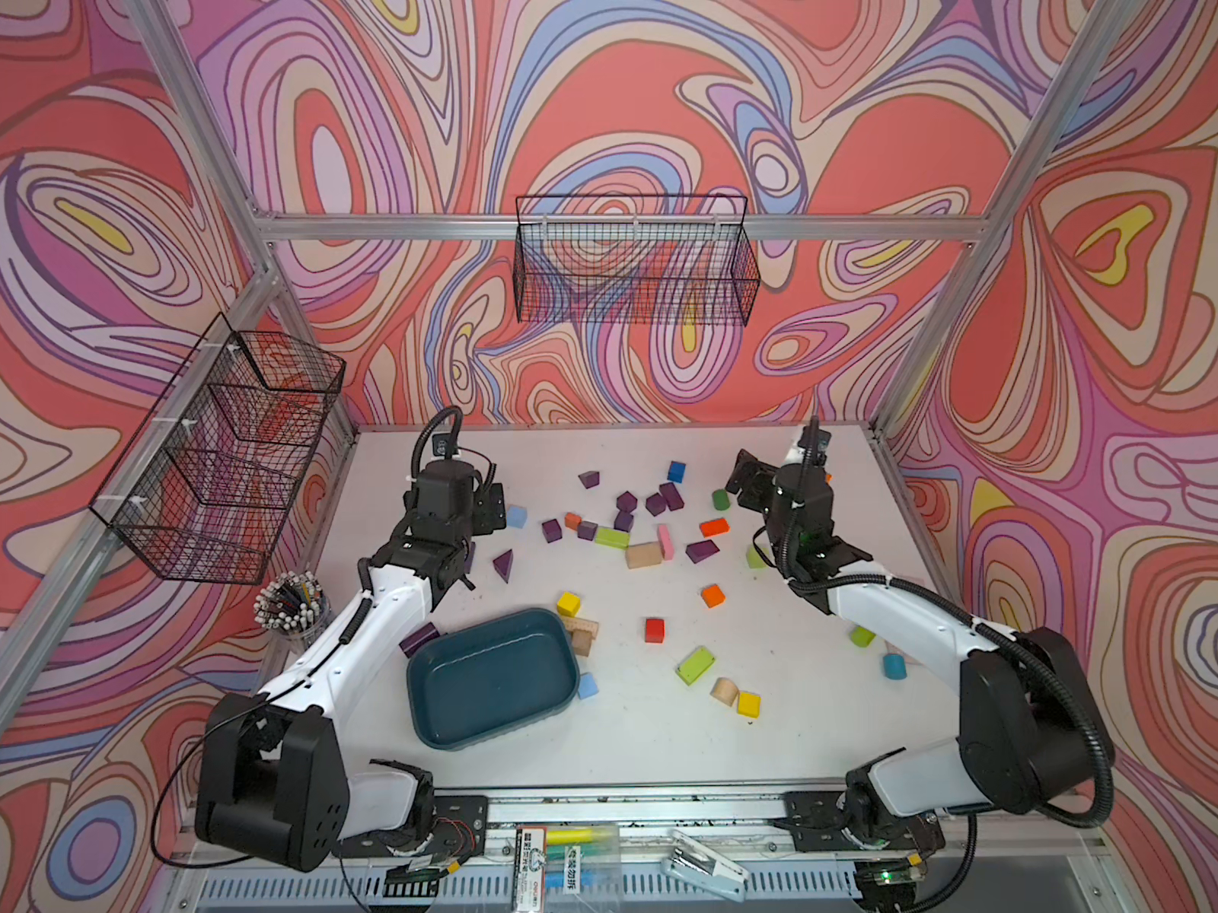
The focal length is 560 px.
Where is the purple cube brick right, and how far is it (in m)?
(673, 498), 1.096 m
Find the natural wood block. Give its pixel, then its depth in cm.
(640, 555), 101.7 cm
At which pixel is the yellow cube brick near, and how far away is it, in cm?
(749, 705), 85.3 cm
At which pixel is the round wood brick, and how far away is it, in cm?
(725, 689), 86.1 cm
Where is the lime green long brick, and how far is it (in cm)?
(619, 539), 103.9 cm
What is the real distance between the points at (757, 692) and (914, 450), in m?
0.64
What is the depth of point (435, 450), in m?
0.73
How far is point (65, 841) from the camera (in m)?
0.59
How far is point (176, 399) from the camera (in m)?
0.74
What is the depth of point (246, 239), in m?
0.90
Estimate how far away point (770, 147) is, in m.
0.85
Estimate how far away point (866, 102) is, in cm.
79.7
